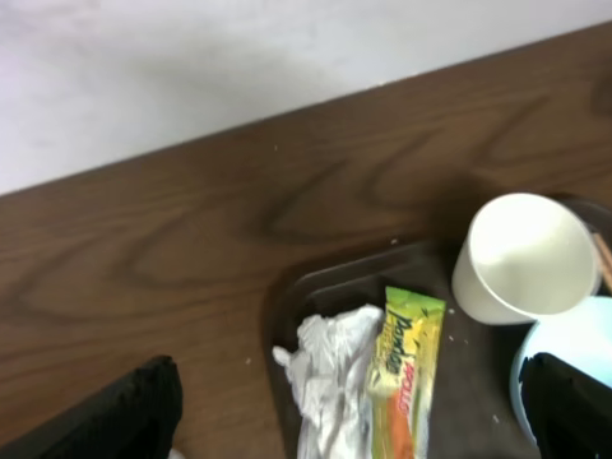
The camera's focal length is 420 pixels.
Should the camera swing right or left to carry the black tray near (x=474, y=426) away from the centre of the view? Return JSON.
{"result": "left"}
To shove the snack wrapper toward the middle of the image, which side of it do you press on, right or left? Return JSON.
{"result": "right"}
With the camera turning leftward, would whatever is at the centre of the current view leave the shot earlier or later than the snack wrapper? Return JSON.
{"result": "later"}
